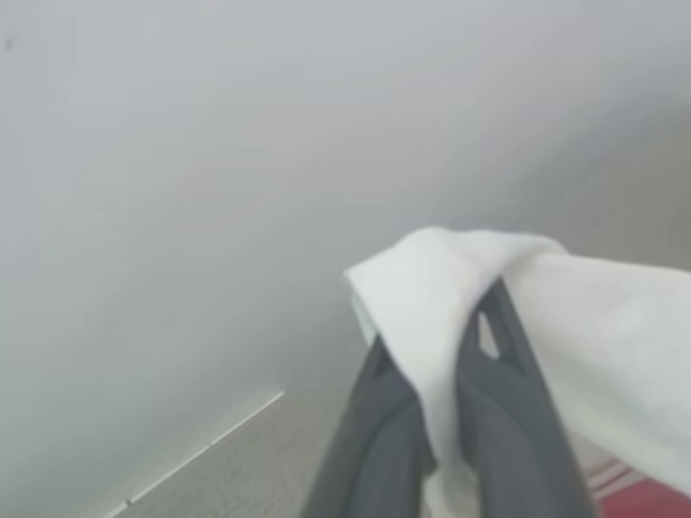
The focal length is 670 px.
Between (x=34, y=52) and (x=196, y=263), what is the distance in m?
0.206

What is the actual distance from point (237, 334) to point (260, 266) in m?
0.075

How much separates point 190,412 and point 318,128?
1.014 feet

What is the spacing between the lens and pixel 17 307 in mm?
553

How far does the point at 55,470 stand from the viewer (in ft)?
2.164

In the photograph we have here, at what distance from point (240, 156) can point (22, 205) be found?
15.4cm

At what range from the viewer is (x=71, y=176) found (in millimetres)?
513

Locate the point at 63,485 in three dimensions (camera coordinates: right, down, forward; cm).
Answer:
(-25.4, 20.7, 67.3)

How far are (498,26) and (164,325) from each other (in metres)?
0.395

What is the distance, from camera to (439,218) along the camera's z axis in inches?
26.27

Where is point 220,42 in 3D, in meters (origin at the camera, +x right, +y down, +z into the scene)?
(-0.089, -0.157, 0.496)

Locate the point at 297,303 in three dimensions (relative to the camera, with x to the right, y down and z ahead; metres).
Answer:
(-0.043, 0.041, 0.664)

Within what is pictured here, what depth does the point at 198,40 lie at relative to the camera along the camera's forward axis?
490 mm

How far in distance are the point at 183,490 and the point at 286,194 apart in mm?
244

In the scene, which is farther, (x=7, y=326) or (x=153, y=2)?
(x=7, y=326)

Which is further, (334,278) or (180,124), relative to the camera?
(334,278)

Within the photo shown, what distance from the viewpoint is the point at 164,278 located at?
590mm

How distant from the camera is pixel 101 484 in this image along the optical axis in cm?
69.3

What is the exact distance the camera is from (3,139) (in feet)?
1.580

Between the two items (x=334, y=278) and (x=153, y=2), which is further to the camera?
(x=334, y=278)

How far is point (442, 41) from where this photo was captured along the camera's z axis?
0.563 m
